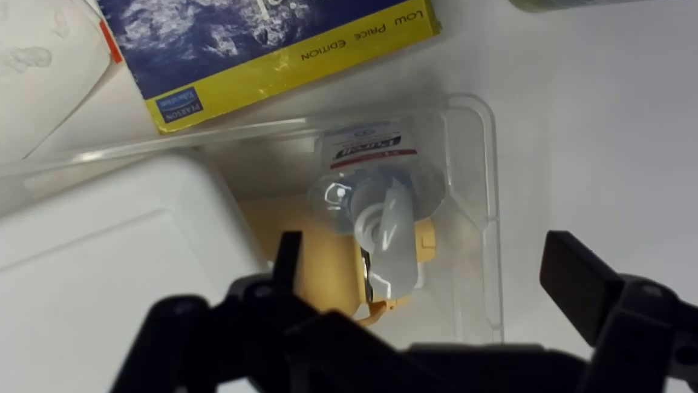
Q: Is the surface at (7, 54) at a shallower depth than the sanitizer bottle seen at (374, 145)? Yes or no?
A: no
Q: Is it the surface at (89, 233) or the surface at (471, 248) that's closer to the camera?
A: the surface at (89, 233)
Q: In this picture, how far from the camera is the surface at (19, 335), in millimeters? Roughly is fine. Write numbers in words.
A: two hundred twenty-five millimetres
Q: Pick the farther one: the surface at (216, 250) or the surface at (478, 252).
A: the surface at (478, 252)
